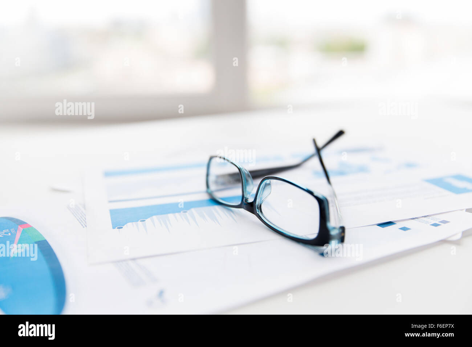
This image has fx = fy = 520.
How far does the camera sit from the eyeglasses located at column 279, row 199? I need it in centimetres. Tell me briefly. Roughly 44.2 cm from the viewpoint.
